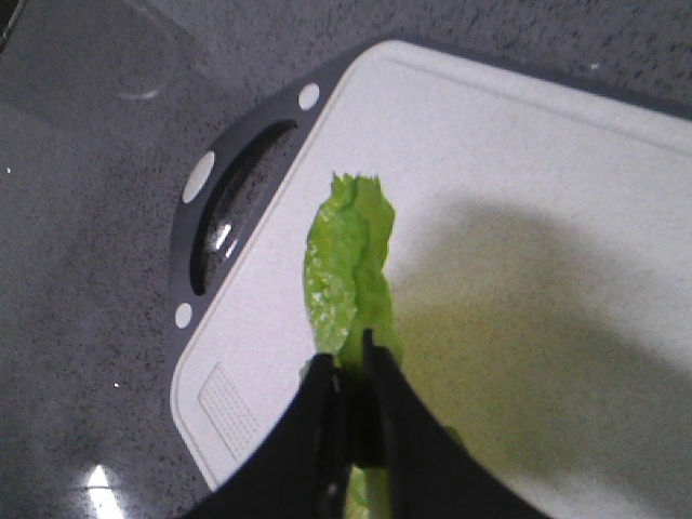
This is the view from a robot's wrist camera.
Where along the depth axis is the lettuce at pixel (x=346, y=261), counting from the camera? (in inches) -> 5.0 in
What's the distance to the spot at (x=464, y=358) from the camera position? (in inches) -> 7.7 in
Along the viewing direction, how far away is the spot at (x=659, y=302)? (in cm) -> 16.2 cm
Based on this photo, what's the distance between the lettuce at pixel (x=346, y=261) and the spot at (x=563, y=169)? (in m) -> 0.108 m
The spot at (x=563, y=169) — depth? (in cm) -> 19.4 cm
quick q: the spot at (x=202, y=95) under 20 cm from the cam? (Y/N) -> N
